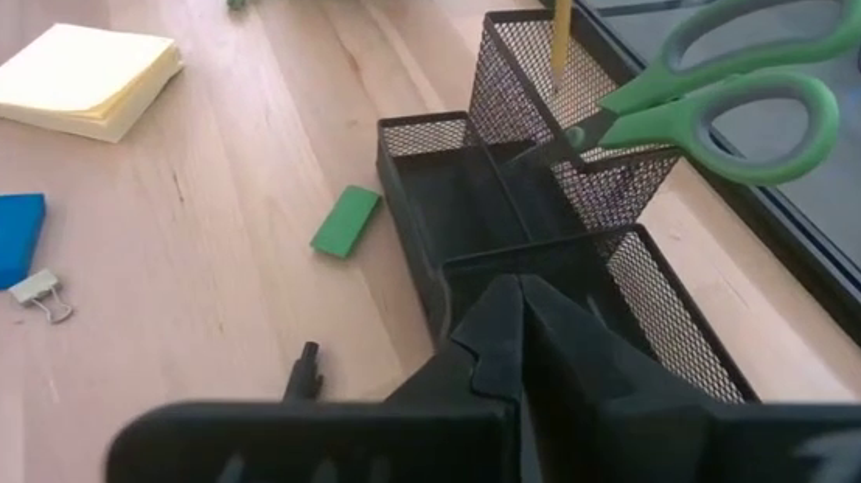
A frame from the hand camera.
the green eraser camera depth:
27 centimetres
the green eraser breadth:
2 centimetres
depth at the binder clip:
22 centimetres
